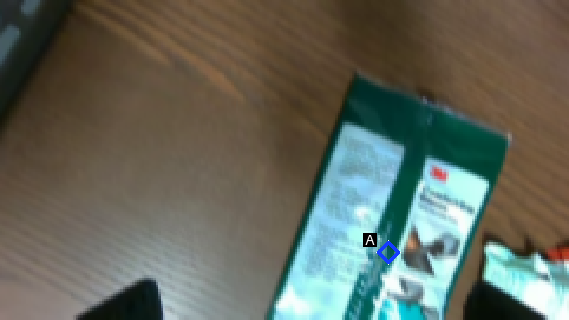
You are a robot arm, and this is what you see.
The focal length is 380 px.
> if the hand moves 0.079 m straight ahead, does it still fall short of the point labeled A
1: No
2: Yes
2
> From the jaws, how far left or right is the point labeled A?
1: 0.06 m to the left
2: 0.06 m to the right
2
